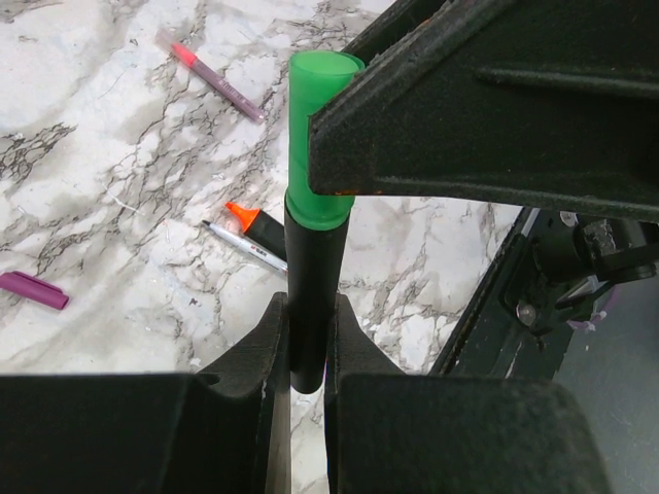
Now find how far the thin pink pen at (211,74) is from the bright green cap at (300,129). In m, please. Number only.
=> 0.346
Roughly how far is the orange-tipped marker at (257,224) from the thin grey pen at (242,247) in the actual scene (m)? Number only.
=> 0.023
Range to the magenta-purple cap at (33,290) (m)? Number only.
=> 0.270
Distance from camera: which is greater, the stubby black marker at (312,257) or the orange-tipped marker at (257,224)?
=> orange-tipped marker
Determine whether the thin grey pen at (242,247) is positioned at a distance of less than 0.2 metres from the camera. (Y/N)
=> N
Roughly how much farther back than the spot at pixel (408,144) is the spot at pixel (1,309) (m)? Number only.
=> 0.191
